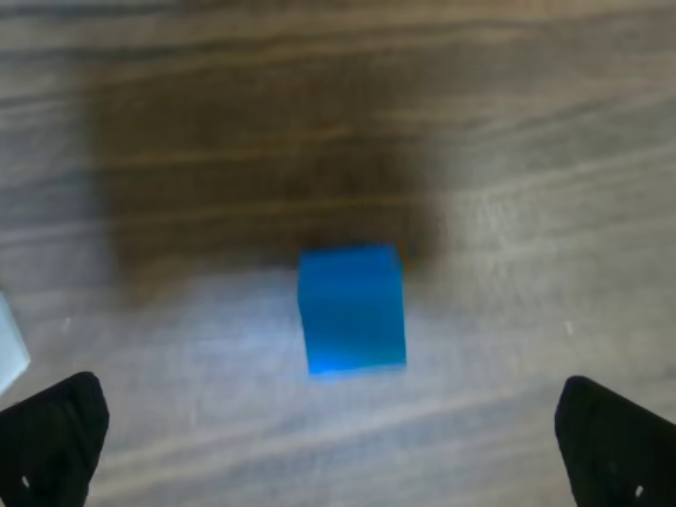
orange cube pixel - not in view
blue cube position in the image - (352, 310)
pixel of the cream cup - not in the image
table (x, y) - (589, 168)
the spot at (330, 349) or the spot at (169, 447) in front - the spot at (330, 349)
